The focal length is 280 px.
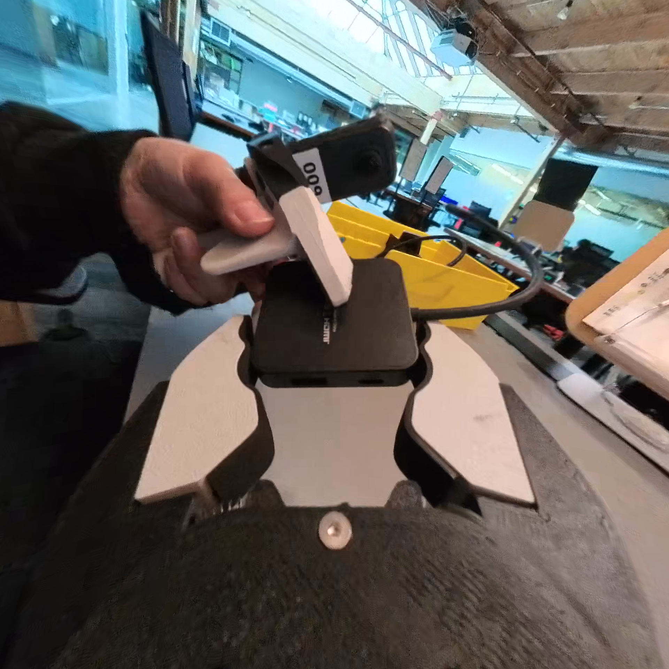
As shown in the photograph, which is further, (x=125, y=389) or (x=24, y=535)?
(x=125, y=389)

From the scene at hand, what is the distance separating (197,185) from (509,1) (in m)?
6.414

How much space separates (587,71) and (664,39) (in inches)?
75.36

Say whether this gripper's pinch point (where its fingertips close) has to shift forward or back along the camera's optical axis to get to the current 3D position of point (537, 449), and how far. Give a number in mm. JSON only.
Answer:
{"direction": "back", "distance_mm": 76}

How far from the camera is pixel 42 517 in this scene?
16.3 cm

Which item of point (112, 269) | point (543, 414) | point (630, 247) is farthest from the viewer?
point (630, 247)

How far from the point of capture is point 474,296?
452 millimetres

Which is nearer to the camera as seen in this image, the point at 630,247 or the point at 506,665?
the point at 506,665

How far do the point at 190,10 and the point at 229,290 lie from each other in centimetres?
677.4

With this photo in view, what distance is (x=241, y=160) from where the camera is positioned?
991 millimetres

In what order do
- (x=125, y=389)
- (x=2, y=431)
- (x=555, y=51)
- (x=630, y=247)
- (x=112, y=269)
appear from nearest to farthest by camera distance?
(x=2, y=431)
(x=125, y=389)
(x=112, y=269)
(x=555, y=51)
(x=630, y=247)

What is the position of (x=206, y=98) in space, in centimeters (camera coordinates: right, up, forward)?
(-211.7, 390.7, 465.3)

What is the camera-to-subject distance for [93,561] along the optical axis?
0.049 metres

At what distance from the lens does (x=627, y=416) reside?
0.444 metres

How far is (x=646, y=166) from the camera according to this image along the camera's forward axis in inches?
195.98

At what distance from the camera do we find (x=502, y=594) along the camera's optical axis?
43mm

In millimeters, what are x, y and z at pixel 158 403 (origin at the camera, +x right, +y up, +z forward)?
(-50, -20, 80)

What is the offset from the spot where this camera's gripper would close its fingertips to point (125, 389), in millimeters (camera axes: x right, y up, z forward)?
(-185, -57, 104)

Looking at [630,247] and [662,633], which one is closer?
[662,633]

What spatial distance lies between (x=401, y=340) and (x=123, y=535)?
0.293 feet

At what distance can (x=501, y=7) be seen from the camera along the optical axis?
407.6 centimetres

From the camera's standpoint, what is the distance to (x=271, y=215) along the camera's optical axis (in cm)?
13.1

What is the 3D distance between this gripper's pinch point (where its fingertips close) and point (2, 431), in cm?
23.2

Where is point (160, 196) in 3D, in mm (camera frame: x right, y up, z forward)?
(-105, 83, 169)

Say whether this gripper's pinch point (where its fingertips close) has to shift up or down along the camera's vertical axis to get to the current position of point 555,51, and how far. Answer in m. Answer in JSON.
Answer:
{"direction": "up", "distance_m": 4.131}

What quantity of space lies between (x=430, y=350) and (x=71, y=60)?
640.1cm

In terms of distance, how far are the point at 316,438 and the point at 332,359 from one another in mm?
130
